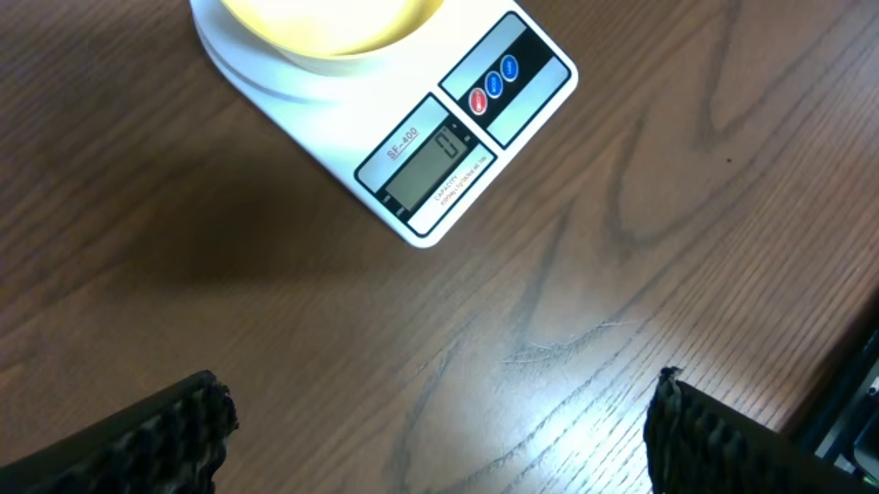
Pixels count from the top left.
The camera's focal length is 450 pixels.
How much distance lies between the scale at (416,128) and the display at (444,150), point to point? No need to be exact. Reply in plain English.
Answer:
2 centimeters
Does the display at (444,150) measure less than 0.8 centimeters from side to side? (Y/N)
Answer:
N.
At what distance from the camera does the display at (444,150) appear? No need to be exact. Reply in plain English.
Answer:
Close to 26 centimeters.
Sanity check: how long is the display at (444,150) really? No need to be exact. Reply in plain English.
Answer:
Roughly 5 centimeters.
